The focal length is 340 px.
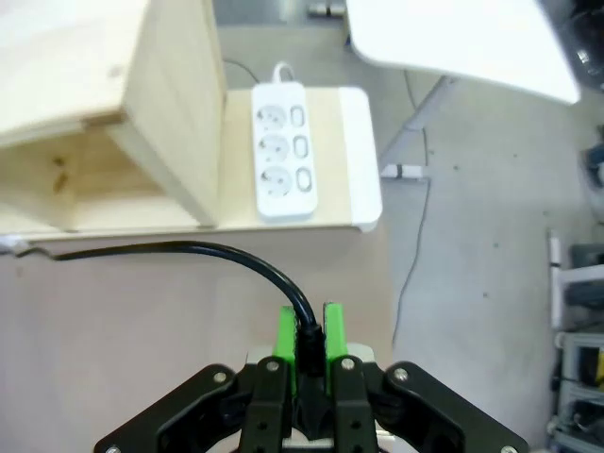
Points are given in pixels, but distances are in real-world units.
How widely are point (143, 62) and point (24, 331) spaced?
0.514m

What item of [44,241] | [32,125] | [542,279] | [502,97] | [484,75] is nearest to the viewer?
[32,125]

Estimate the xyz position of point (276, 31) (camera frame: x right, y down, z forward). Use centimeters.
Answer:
(-13.9, -106.1, 157.4)

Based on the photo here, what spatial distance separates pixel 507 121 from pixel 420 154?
0.646 meters

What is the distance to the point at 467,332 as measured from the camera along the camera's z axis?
1370mm

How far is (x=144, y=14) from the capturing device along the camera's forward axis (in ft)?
0.453

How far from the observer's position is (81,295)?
1.404 ft

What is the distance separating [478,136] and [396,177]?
0.547 metres

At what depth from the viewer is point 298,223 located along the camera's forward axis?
0.427 m

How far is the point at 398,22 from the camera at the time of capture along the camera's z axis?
0.573 metres

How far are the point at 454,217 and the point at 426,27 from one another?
1.041 metres

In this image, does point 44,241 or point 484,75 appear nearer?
point 44,241

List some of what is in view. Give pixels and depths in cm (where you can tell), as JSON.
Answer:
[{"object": "power strip", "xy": [282, 151], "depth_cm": 39.6}, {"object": "cable", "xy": [189, 250]}]

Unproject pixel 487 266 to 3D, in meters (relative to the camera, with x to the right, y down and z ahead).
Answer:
(0.861, 0.152, 1.430)

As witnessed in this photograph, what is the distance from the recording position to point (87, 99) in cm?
12.8

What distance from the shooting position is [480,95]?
1.595 m

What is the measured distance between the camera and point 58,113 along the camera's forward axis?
0.415 ft

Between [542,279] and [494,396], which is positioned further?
[542,279]
